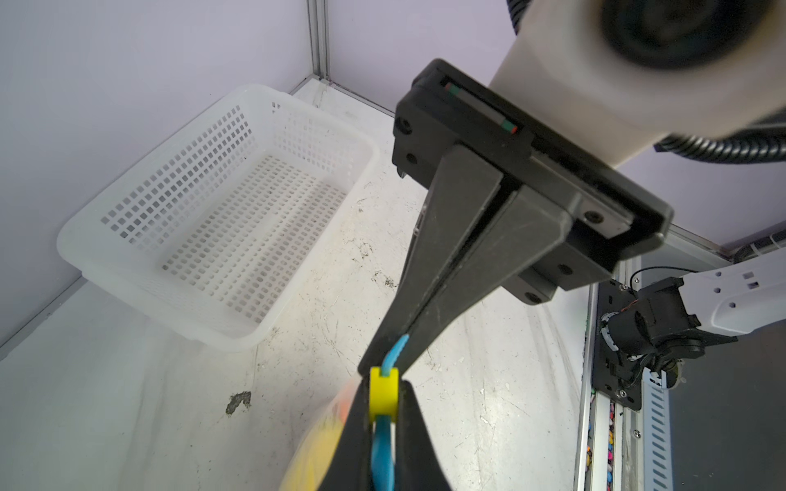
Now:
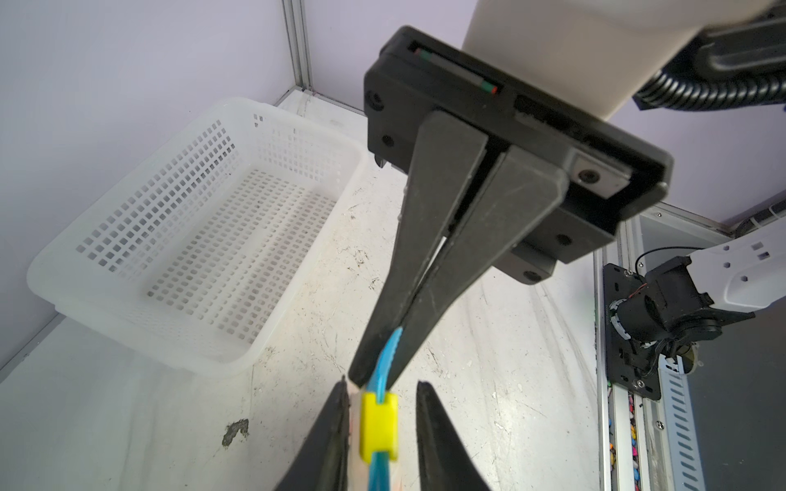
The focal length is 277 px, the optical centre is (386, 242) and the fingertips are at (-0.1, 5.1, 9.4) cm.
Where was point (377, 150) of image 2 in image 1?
[399, 164]
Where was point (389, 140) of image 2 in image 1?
[413, 158]
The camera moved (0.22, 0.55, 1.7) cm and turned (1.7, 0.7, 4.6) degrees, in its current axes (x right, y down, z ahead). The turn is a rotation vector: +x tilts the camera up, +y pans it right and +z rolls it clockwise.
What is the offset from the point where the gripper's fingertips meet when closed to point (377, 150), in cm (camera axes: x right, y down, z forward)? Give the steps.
Same point in image 1: (399, 164)
Lens distortion: small
Without the rotation = (399, 164) rotated by (-1.7, -0.7, -4.6) degrees = (390, 172)
Shift in y = 172 - 150 = 22 px
Pixels from centre = 172 - 242 = -70 px
Depth = (focal length × move down - pixels from centre × move ahead) / shift = (277 × 0.55 - (-70) × 1.7) / 22 = (152.35 - (-119)) / 22 = 271.35 / 22 = 12.3 cm
Right of the camera ≈ -0.4 cm
Down from the camera ≈ -3.8 cm
Offset = (right, down, depth) - fingertips = (-0.4, -3.8, 12.3) - (-0.1, 5.1, 9.4) = (-0.3, -8.9, 2.9) cm
Is that point where the fingertips would close? no
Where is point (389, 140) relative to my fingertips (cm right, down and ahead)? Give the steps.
Same point in image 1: (413, 158)
Lens distortion: small
Without the rotation = (413, 158) rotated by (-1.7, -0.7, -4.6) degrees = (403, 165)
Shift in y = 165 - 140 = 25 px
Pixels from centre = 165 - 242 = -77 px
Depth = (focal length × move down - pixels from centre × move ahead) / shift = (277 × 0.55 - (-77) × 1.7) / 25 = (152.35 - (-130.9)) / 25 = 283.25 / 25 = 11.3 cm
Right of the camera ≈ 0.2 cm
Down from the camera ≈ -3.9 cm
Offset = (right, down, depth) - fingertips = (0.2, -3.9, 11.3) - (-0.1, 5.1, 9.4) = (0.3, -9.0, 1.9) cm
Is that point where the fingertips would close? no
